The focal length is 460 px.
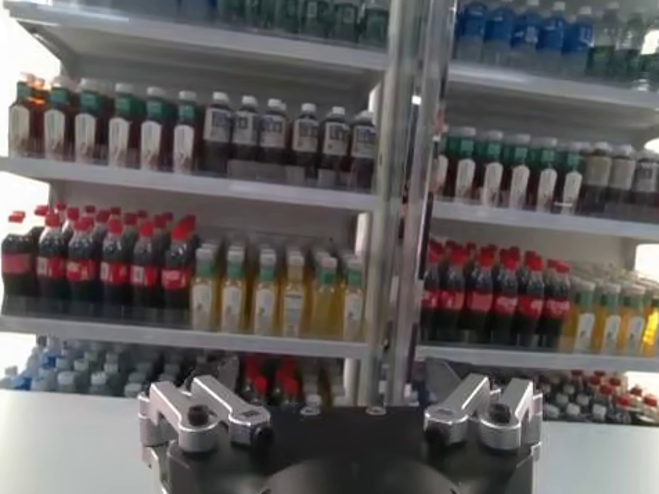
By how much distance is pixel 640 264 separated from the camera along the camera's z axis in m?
1.586

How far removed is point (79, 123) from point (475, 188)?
96.7 centimetres

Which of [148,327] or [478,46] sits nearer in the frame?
[148,327]

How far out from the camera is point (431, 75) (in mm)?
1034

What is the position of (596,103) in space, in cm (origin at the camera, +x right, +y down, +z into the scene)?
(71.0, -38.3, 125.5)

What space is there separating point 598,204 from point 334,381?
847 mm

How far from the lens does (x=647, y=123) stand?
1.448 meters

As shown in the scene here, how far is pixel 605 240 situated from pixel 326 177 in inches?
42.60

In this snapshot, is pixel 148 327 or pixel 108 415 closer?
pixel 108 415

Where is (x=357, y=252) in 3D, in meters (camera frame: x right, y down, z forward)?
(0.085, 0.018, 1.422)

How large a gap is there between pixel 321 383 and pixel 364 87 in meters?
0.829

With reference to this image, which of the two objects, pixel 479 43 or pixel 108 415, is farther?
pixel 479 43

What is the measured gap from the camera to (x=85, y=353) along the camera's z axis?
45.58 inches

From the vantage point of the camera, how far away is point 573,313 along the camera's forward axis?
121.6 centimetres

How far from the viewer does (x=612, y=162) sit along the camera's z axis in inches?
48.28

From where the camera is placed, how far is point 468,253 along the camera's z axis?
121.8cm

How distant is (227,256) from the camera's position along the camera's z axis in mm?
1093

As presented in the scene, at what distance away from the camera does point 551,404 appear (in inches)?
49.53

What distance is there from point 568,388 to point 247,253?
0.998 m

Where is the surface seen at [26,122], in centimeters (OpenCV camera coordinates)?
(-68.4, -28.1, 99.4)

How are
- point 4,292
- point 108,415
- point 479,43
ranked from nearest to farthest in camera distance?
point 108,415, point 4,292, point 479,43

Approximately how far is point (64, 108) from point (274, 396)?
2.747 ft

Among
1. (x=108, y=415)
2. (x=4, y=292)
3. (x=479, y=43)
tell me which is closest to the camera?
(x=108, y=415)
